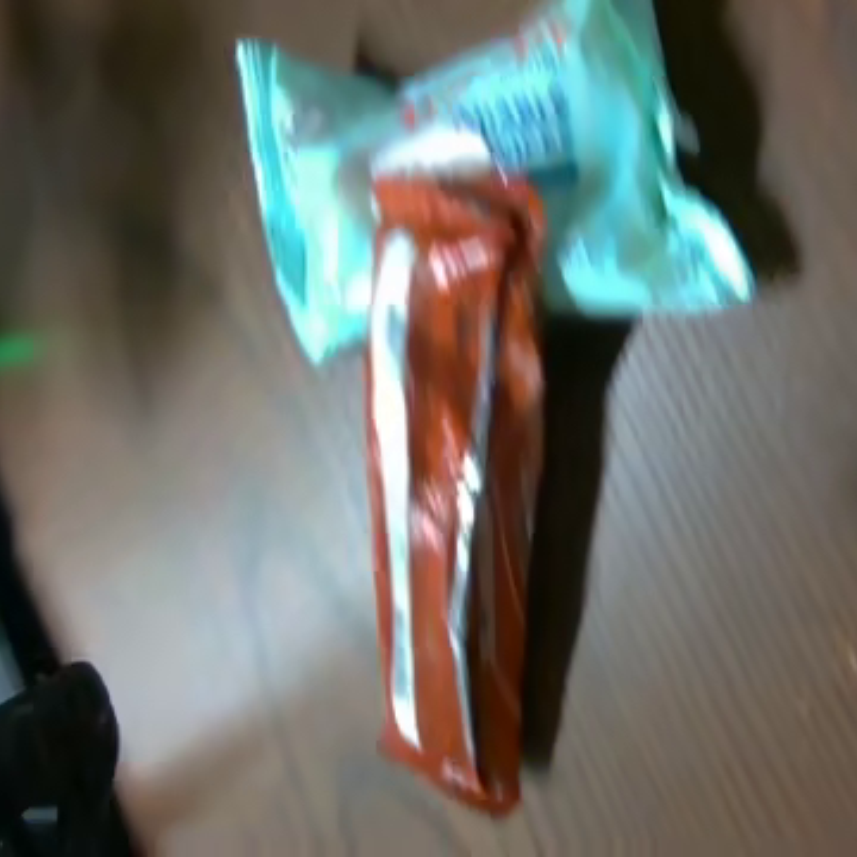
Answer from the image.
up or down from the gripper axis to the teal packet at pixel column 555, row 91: up
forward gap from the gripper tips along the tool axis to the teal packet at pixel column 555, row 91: 9.6 cm
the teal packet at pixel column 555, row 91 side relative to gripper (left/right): right
